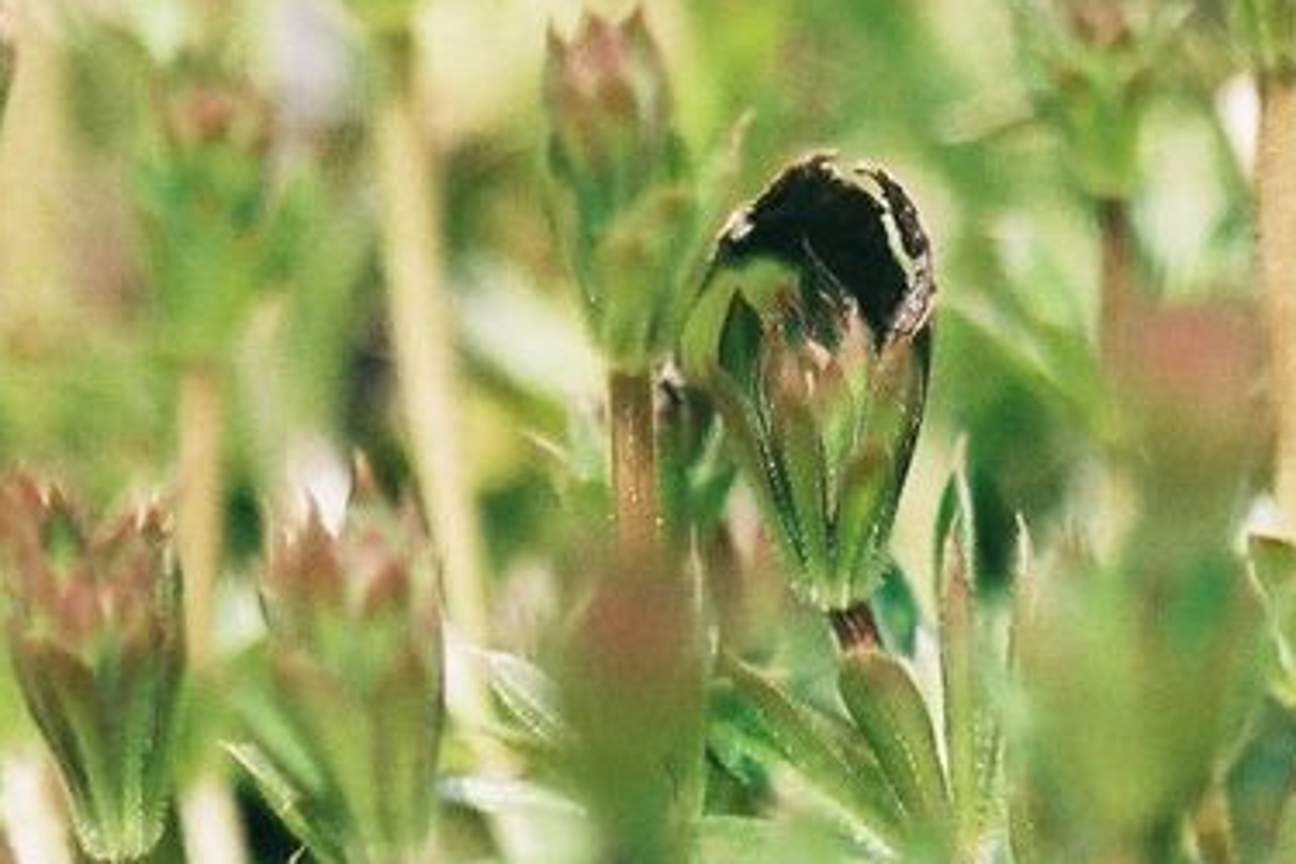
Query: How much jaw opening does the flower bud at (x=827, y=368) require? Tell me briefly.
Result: About 0.3 inches, judging by the image.
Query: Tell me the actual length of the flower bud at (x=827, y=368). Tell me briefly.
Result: Around 0.7 inches long.
